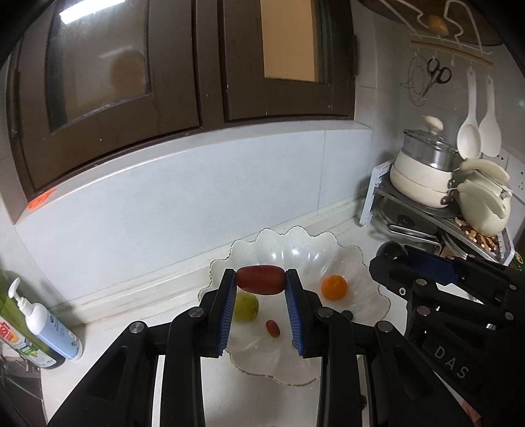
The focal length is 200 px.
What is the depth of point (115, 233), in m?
0.248
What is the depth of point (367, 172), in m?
0.489
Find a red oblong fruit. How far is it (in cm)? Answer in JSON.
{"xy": [256, 279], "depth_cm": 11.4}
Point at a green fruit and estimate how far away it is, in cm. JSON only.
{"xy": [246, 303], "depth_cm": 27.9}
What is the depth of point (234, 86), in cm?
28.6
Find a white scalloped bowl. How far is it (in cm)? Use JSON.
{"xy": [318, 257], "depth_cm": 37.0}
